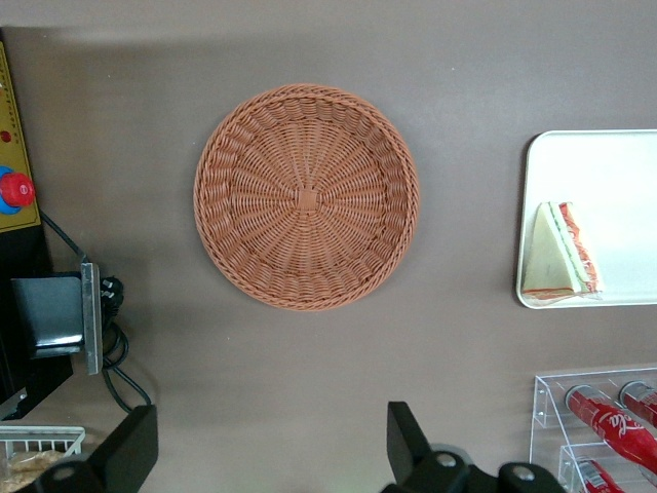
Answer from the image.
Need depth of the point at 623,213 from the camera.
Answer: 59.7 cm.
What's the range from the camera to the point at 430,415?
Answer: 65.0 cm.
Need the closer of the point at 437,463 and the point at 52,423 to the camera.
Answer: The point at 437,463.
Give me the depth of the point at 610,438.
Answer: 55.8 cm.
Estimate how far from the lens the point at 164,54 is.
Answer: 53.1 cm.
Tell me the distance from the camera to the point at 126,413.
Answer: 62.6 cm.
